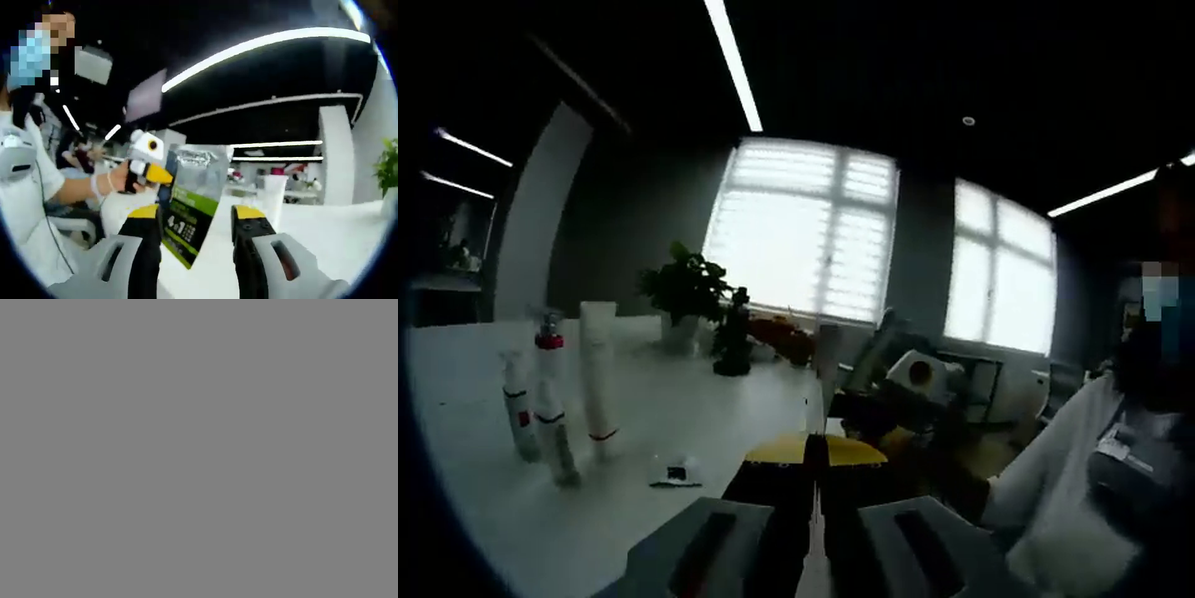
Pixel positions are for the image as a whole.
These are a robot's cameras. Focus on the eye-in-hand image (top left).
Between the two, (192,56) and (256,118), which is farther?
(256,118)

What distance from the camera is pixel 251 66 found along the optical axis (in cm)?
188.7

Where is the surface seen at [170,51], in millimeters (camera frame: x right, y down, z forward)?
(-482, -1728, 1839)

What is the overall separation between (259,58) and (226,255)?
2.446 meters

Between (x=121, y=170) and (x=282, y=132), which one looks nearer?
(x=121, y=170)

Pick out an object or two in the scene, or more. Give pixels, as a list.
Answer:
- sachet [189,202]

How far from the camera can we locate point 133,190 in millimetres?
255

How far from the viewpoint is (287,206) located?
75.8 cm

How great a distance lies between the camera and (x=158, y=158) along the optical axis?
0.299 meters

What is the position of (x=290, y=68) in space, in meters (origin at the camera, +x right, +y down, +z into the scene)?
(1.607, -1.400, 1.539)

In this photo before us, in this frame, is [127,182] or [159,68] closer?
[127,182]

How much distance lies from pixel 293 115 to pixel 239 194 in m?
2.584

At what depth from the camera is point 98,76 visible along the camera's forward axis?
196.2 centimetres

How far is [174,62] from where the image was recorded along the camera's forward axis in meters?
2.104

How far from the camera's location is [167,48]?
1.769m

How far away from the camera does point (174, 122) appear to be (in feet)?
15.625

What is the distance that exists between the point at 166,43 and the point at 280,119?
332.7 centimetres

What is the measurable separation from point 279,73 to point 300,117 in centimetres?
166.2
